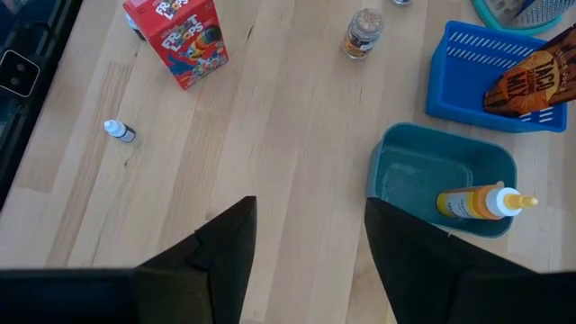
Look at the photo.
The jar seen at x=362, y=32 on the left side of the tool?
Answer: No.
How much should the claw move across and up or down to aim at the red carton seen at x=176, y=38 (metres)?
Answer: 0.119 m to the left, 0.068 m up.
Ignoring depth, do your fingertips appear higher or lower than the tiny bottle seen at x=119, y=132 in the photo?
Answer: Lower.
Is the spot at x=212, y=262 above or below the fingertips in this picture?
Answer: Below.
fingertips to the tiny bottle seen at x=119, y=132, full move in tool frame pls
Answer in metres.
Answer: 0.203 m to the left, 0.031 m down, 0.227 m forward.
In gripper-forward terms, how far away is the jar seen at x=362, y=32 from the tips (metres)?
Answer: 0.286 m.
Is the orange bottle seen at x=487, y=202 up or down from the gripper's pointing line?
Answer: Down.
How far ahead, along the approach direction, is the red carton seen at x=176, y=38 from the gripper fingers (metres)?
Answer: 0.215 m.
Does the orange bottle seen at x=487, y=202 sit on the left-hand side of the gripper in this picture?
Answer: No.
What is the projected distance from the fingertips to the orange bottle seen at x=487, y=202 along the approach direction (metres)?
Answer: 0.157 m.
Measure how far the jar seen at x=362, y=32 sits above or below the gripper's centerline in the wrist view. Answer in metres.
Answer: 0.076 m up.
